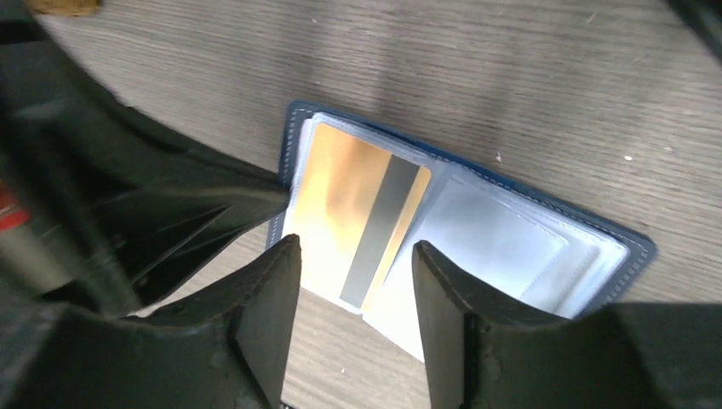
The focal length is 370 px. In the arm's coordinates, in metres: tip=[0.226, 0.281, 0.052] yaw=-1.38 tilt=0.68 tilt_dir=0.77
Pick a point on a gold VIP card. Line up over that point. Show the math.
Gold VIP card: at (362, 189)
Going straight down, the gripper lands at: (378, 226)
Gap right in the image ≈ -0.007 m
Gap up in the image ≈ 0.017 m
Image right, in the arm's axes = (cos(yaw), sin(yaw)) = (cos(-1.38), sin(-1.38)) = (0.190, -0.982)
Image up, in the arm's axes = (-sin(yaw), cos(yaw)) = (0.982, 0.190)
Move = gap right × image right + gap up × image up = -0.007 × (0.190, -0.982) + 0.017 × (0.982, 0.190) = (0.015, 0.010) m
Goal = tip + move = (0.226, 0.281) + (0.015, 0.010) = (0.241, 0.291) m
Length of the move = √(0.015² + 0.010²) = 0.018 m
Already lined up (within 0.02 m)? 0.018 < 0.02, so yes
